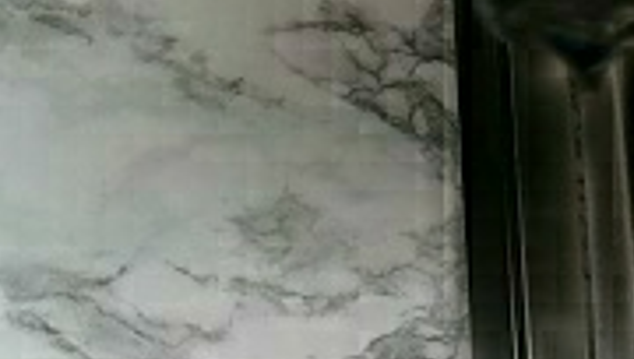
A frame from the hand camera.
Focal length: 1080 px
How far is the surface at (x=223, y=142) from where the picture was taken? 0.228 m
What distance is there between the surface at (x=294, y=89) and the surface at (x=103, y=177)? 0.042 m
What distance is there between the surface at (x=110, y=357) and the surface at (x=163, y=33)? 0.066 m
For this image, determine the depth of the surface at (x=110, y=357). 0.216 m
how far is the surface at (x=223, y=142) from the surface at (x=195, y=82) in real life 0.013 m
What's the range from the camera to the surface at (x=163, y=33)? 0.230 m
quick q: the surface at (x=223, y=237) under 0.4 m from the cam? yep
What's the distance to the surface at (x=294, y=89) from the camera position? 0.233 m
